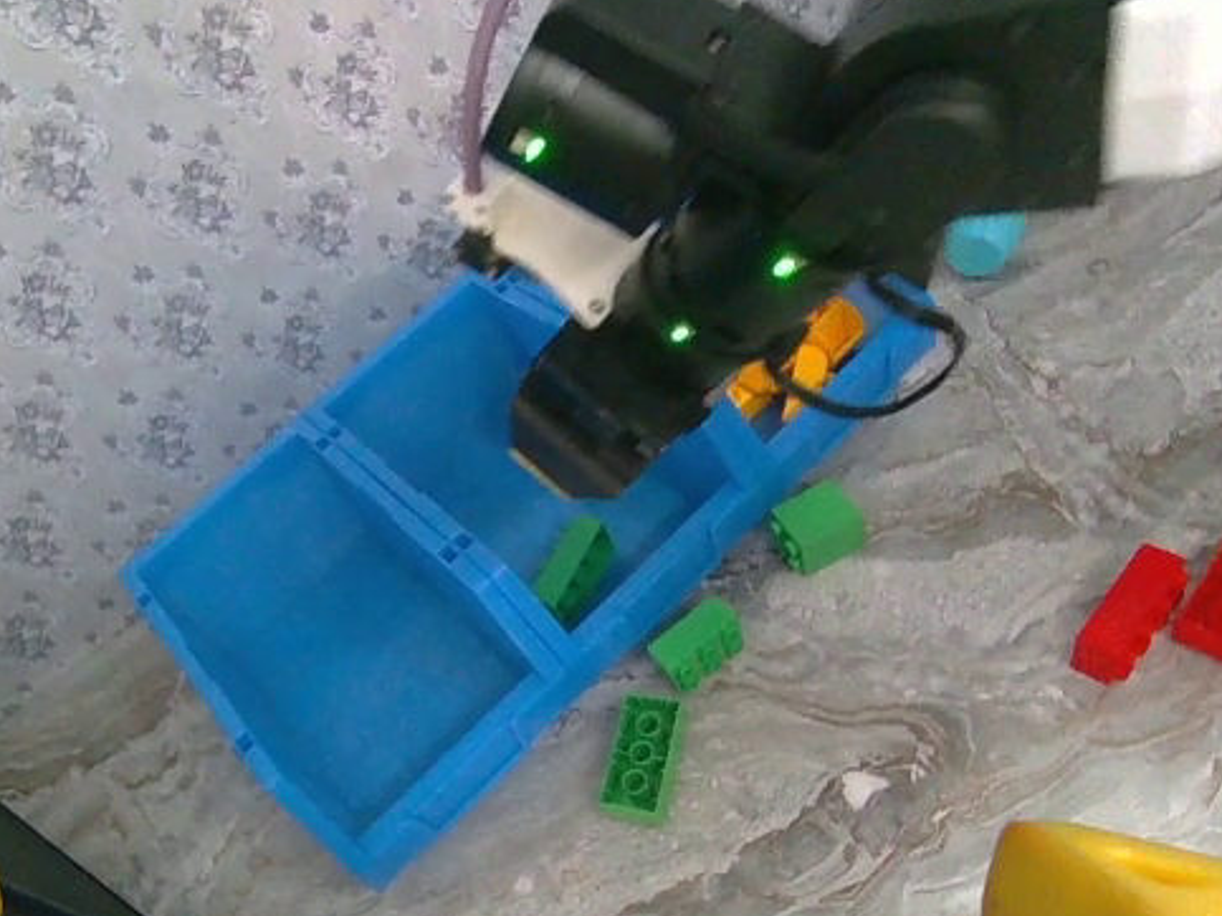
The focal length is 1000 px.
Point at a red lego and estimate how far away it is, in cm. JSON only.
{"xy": [1111, 641], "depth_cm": 45.8}
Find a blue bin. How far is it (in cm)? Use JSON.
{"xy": [342, 598], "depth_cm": 67.9}
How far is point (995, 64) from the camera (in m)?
0.224
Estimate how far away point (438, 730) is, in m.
0.593
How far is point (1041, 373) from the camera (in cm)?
59.0
